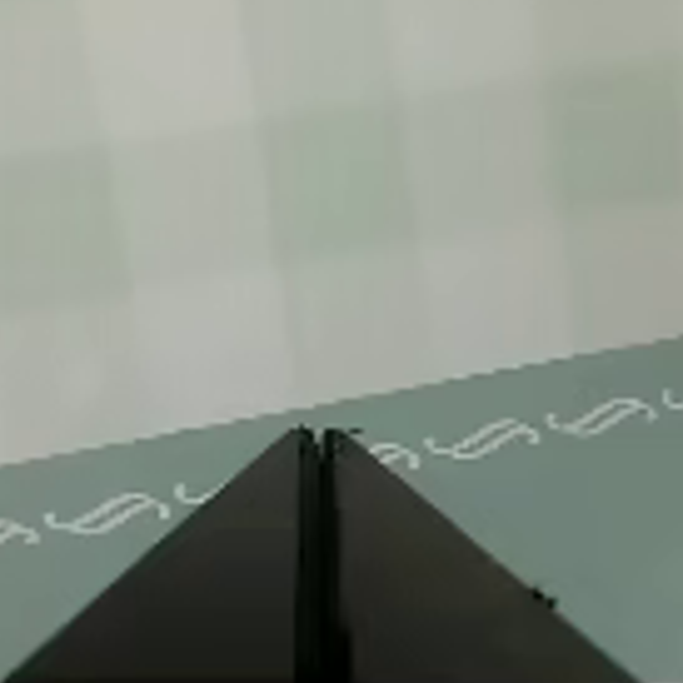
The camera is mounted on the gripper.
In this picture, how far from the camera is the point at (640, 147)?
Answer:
327 mm.
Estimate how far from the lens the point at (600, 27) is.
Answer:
319 mm.
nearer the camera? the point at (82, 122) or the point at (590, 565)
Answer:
The point at (82, 122).
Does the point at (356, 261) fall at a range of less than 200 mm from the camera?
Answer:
No.
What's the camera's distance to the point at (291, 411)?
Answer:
324 mm.
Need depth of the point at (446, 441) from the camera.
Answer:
333 mm.
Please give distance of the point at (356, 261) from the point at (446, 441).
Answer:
56 mm.
